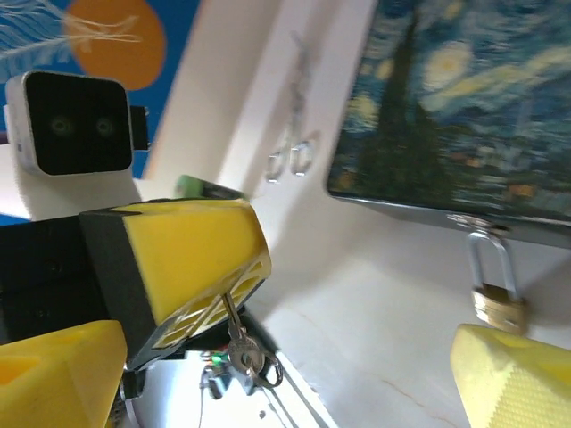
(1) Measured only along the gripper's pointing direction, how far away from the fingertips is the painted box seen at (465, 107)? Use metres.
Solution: About 0.133 m.
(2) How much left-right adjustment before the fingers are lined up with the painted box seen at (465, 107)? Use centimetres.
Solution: Right 9.9 cm.
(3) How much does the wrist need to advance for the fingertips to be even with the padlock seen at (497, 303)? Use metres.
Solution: About 0.097 m.
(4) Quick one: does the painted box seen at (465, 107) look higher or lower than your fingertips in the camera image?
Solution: Higher.
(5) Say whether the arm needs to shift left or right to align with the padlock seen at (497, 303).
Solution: Right.
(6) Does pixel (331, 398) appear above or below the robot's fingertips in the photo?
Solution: Below.
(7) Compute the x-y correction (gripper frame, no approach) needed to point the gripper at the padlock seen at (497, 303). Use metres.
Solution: Right 0.128 m / down 0.071 m.
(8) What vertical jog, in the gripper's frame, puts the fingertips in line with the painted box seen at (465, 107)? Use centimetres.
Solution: Up 3.9 cm.
